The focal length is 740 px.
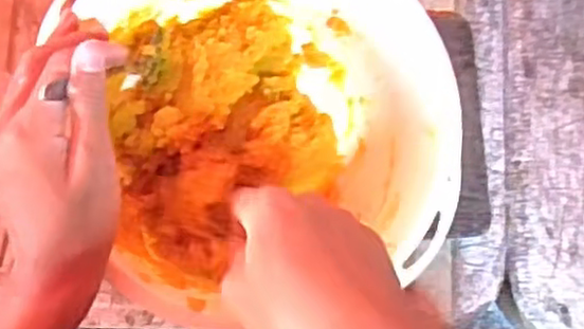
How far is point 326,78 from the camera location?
547 millimetres

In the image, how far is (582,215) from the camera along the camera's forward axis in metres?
0.580

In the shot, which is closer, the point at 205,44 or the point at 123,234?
the point at 123,234

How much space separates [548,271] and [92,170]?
36.7 centimetres

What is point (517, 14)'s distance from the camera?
23.75 inches

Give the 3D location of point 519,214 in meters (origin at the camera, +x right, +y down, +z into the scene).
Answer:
(0.173, 0.038, 0.574)

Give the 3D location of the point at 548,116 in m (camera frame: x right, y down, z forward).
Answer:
(0.199, -0.037, 0.588)

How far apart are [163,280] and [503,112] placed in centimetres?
30.6

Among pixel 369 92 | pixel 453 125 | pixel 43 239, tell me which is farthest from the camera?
pixel 369 92

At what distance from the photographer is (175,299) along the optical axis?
413mm

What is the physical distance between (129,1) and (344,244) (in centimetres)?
22.2

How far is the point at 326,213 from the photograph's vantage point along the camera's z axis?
0.363 meters

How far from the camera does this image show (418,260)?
444 millimetres

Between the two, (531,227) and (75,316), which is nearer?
(75,316)

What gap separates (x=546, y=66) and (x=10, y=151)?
1.376ft

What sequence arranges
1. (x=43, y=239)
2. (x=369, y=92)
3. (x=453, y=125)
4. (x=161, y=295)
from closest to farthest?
(x=43, y=239)
(x=161, y=295)
(x=453, y=125)
(x=369, y=92)

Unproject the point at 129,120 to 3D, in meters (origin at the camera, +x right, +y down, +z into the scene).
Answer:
(-0.110, -0.030, 0.492)

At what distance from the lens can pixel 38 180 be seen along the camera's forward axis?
0.361m

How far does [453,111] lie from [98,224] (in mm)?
223

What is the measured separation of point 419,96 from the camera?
18.43 inches

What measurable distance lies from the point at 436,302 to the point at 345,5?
227 mm

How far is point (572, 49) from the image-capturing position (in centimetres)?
60.1

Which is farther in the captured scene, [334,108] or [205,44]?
[334,108]
